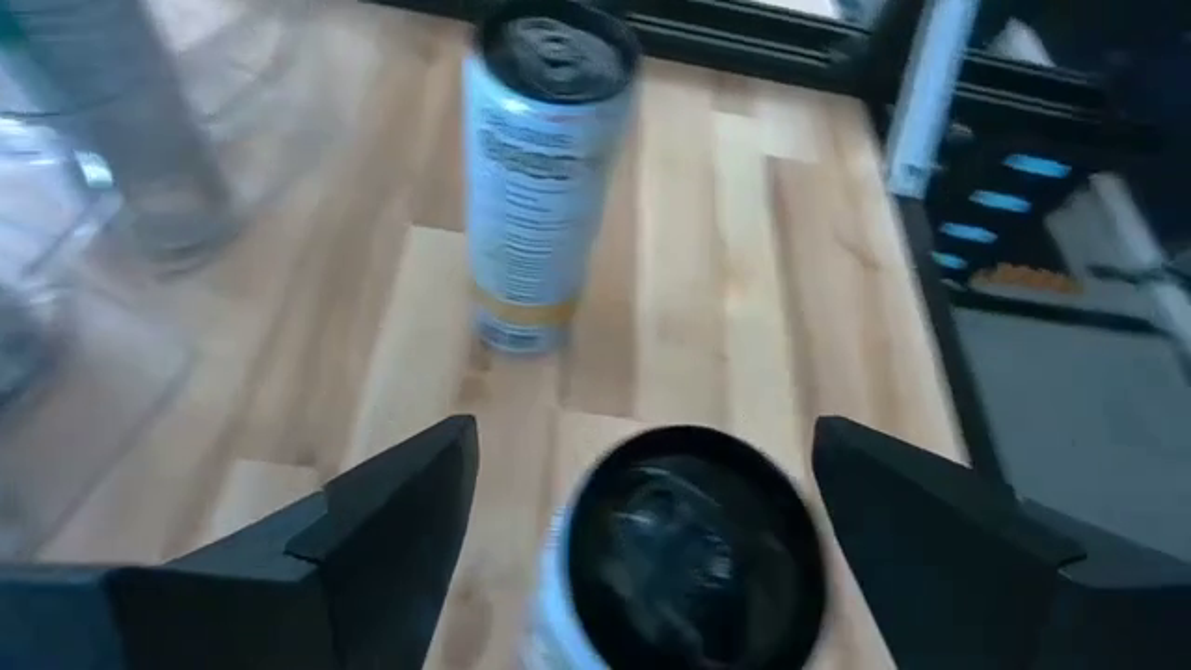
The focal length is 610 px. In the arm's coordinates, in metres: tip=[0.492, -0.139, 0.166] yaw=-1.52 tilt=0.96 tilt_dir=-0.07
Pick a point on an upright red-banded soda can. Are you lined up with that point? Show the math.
Upright red-banded soda can: at (687, 555)
Going straight down, the gripper lands at: (634, 481)
Error right in the image ~ 0.010 m
Error up in the image ~ -0.015 m
Image right, in the arm's axes = (cos(yaw), sin(yaw)) = (cos(-1.52), sin(-1.52)) = (0.051, -0.999)
Image up, in the arm's axes = (-sin(yaw), cos(yaw)) = (0.999, 0.051)
Move = error right * image right + error up * image up = 0.010 * (0.051, -0.999) + (-0.015) * (0.999, 0.051) = (-0.014, -0.011) m
Target = tip + move = (0.492, -0.139) + (-0.014, -0.011) = (0.478, -0.150) m
Length of the move = sqrt((-0.014)**2 + (-0.011)**2) = 0.018 m
Lined up (within 0.02 m)? 0.018 < 0.02, so yes
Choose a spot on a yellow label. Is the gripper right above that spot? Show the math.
Yellow label: at (523, 311)
Going straight down, the gripper lands at: (634, 481)
Error right in the image ~ -0.025 m
Error up in the image ~ 0.120 m
Image right, in the arm's axes = (cos(yaw), sin(yaw)) = (cos(-1.52), sin(-1.52)) = (0.051, -0.999)
Image up, in the arm's axes = (-sin(yaw), cos(yaw)) = (0.999, 0.051)
Move = error right * image right + error up * image up = -0.025 * (0.051, -0.999) + 0.120 * (0.999, 0.051) = (0.119, 0.031) m
Target = tip + move = (0.492, -0.139) + (0.119, 0.031) = (0.611, -0.108) m
Length of the move = sqrt(0.119**2 + 0.031**2) = 0.123 m
Lined up (within 0.02 m)? 0.123 >= 0.02, so no
